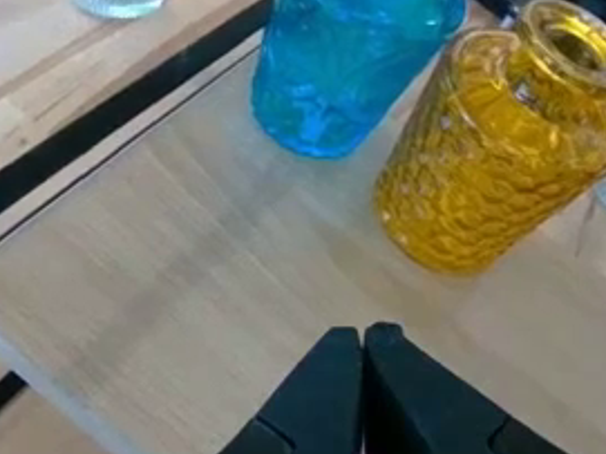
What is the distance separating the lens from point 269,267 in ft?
0.88

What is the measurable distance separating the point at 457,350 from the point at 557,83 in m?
0.10

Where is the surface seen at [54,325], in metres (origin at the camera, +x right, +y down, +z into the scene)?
(-0.078, 0.031, 0.226)

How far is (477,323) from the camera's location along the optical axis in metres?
0.29

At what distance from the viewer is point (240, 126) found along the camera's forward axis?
11.94 inches

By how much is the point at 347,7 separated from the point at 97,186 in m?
0.11

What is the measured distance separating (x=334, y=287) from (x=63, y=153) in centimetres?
10.9

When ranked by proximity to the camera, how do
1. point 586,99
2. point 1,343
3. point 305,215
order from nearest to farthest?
point 1,343
point 586,99
point 305,215

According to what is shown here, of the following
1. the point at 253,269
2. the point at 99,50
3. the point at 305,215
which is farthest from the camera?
the point at 99,50

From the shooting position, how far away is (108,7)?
52.8 centimetres

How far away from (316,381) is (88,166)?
0.677 ft

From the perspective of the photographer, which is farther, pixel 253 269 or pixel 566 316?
pixel 566 316

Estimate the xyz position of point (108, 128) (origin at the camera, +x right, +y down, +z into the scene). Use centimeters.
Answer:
(-6.3, -3.2, 23.3)

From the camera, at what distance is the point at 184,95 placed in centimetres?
30.1

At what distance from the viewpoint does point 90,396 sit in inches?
8.54

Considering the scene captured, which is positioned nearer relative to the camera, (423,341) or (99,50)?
(423,341)

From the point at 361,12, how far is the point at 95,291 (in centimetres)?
13.2

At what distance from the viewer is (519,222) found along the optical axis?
0.884 ft

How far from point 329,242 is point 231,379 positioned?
0.07 m

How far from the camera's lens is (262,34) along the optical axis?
0.967ft

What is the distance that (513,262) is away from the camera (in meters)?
0.32

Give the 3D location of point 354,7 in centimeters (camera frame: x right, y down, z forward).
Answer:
(1.8, -7.7, 25.4)

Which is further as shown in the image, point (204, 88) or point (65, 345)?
point (204, 88)
